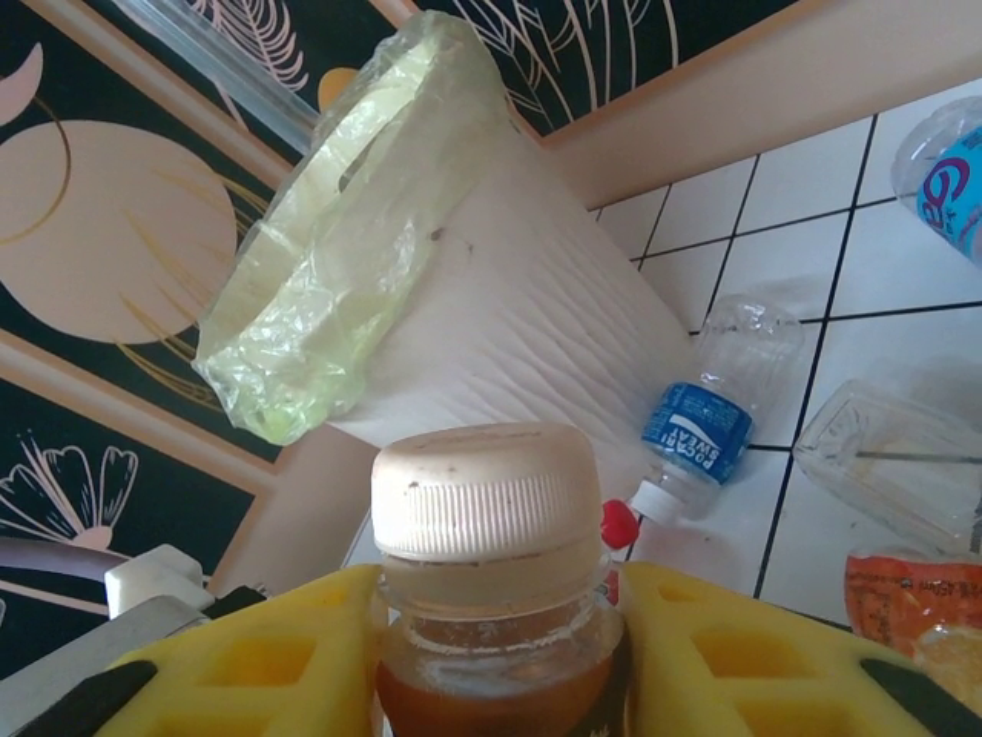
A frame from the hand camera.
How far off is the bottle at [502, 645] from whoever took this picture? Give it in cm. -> 7.5
